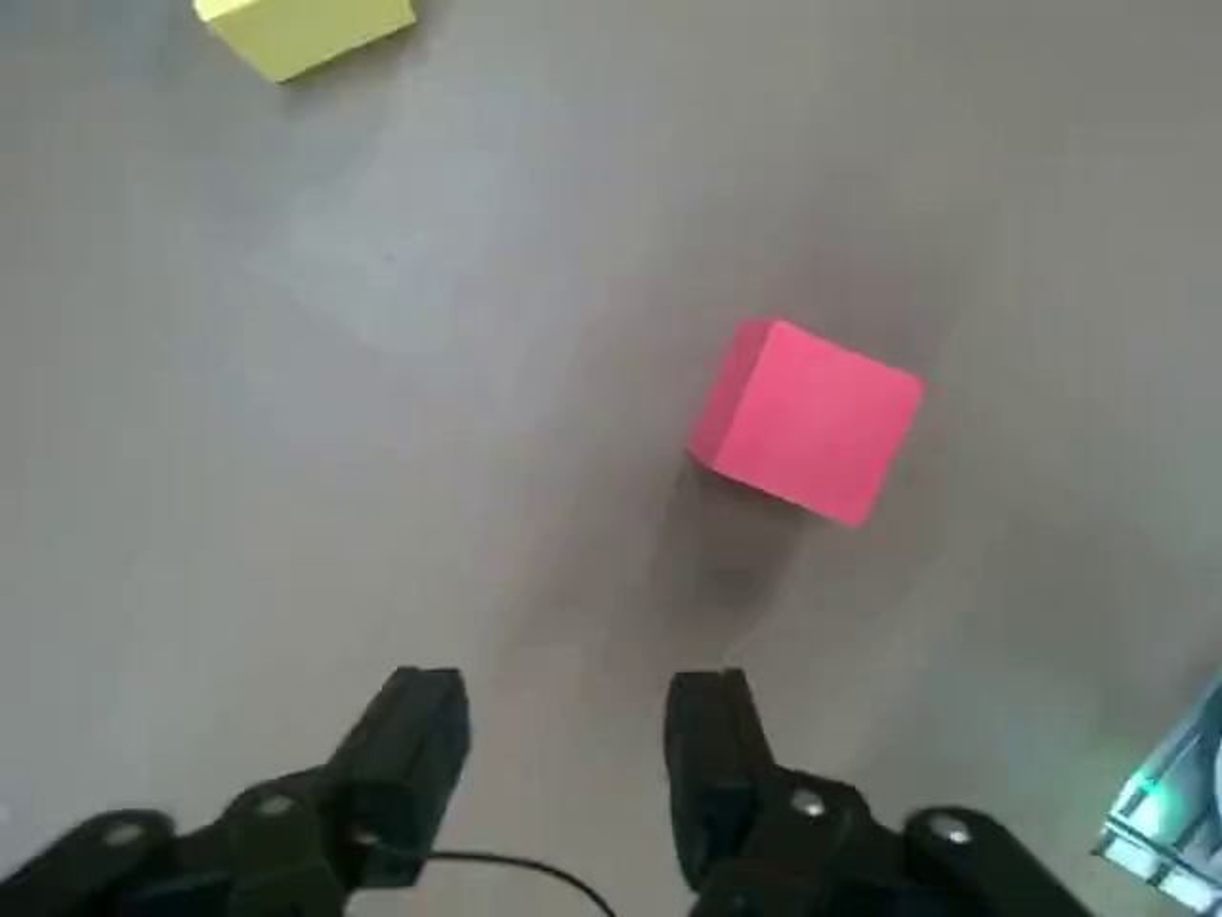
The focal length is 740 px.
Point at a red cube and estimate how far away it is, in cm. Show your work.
Position in the image: (806, 421)
Endpoints: (772, 496), (836, 344)
Size in the image = √((836 − 772)² + (496 − 344)²) = 165 px
Actual size ≈ 5.8 cm
Distance from the camera = focal length × actual size / size in the image = 740 × 5.8 / 165 = 26.0 cm
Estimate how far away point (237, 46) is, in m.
0.25
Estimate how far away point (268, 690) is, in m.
0.33
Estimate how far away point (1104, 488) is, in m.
0.34
